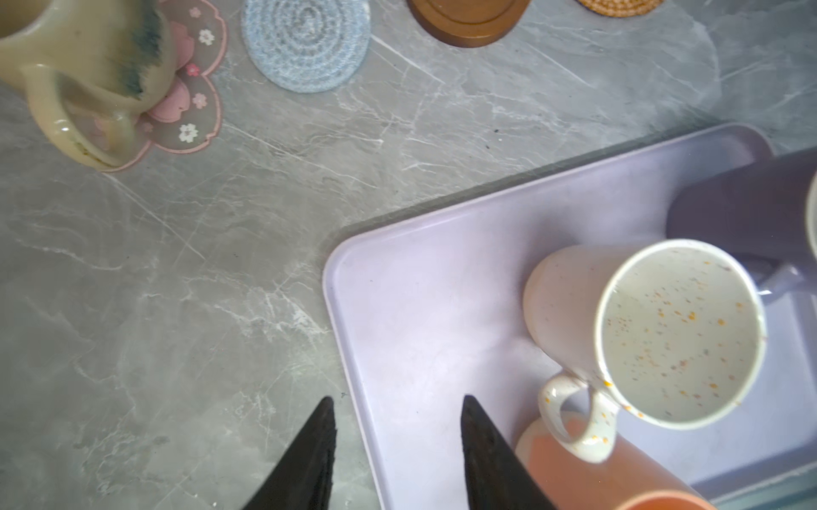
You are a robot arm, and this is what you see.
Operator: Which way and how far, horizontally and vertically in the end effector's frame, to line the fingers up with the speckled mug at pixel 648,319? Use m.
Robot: 0.179 m to the right; 0.044 m down
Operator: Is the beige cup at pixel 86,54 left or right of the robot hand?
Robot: left
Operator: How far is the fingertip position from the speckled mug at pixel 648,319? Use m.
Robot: 0.208 m
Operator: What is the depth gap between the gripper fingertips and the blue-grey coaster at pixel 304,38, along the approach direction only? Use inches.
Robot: 8.6 in
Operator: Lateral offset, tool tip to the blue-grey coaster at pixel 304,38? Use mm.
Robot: 72 mm to the left
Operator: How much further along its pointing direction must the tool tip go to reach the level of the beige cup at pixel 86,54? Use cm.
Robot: 12.9 cm
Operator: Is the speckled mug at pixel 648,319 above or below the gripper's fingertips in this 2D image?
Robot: above
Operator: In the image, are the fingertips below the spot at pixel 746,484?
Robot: no
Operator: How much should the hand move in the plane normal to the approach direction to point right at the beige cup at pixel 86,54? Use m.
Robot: 0.171 m to the left; 0.108 m up
